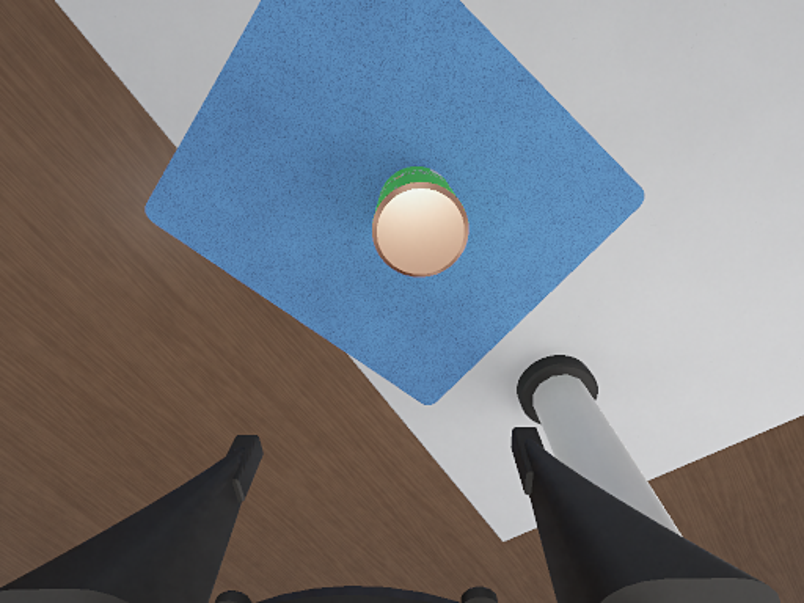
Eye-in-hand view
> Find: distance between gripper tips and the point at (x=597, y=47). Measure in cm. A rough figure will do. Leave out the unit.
40
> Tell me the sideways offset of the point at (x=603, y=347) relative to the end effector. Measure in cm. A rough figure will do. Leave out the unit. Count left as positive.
-23
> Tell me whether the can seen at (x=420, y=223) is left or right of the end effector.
right
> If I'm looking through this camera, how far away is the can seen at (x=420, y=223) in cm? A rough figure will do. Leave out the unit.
31
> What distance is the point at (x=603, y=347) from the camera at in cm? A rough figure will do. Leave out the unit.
48
